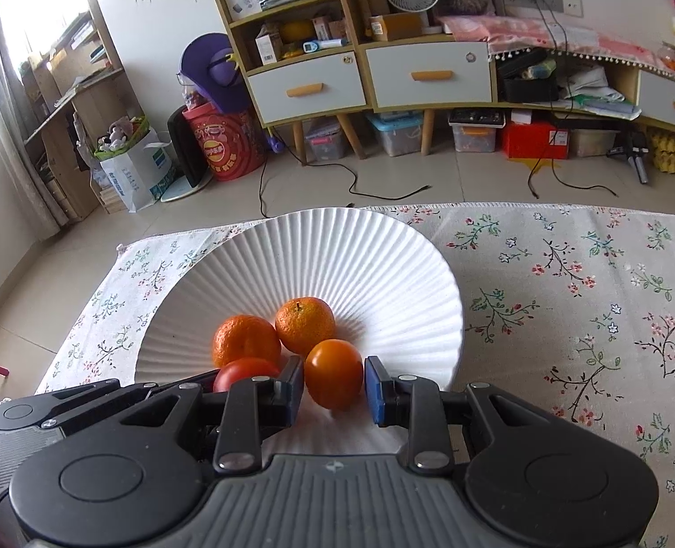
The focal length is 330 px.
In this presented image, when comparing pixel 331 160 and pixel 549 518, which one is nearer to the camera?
pixel 549 518

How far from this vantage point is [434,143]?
1.059m

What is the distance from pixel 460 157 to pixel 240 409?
3.583ft

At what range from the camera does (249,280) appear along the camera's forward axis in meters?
0.247

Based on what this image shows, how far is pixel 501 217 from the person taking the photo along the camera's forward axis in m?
0.259

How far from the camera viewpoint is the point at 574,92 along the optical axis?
70.1cm

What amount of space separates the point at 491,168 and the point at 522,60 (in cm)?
36.3

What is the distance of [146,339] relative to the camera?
0.666 feet

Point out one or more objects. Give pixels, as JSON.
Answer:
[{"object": "red tomato", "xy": [246, 373]}]

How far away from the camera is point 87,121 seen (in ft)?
3.643

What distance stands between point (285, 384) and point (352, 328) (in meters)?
0.105

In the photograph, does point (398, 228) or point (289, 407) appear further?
point (398, 228)

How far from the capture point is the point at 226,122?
3.634 ft

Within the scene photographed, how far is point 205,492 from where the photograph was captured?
0.139ft

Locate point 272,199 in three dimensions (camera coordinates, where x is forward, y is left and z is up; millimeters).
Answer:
(1054, 210, 246)

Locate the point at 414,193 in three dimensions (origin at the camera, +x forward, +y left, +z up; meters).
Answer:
(0.901, -0.217, 0.229)

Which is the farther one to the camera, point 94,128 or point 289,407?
point 94,128

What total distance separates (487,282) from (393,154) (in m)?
0.946
